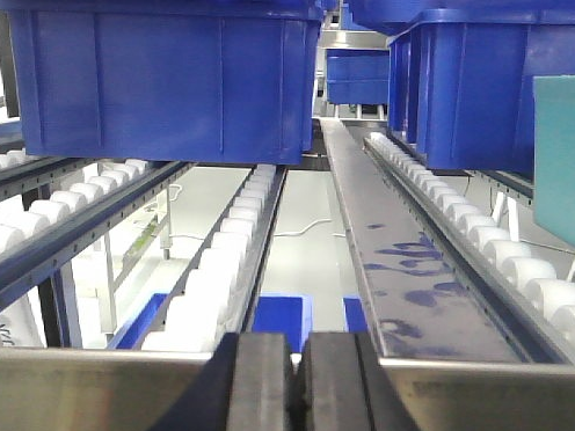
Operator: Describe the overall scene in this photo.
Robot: The view looks along metal rails lined with white rollers, with a smooth metal strip running between them. Large blue containers stand toward the back, and a teal object is at the right edge. Dark gripper fingers reach in from the bottom, and a pale floor shows through the gaps.
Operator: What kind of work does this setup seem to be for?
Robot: Moving or sorting bins on roller tracks
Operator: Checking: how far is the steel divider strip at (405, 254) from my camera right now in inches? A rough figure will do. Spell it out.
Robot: twelve inches
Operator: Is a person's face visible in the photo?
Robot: No, no face is visible.
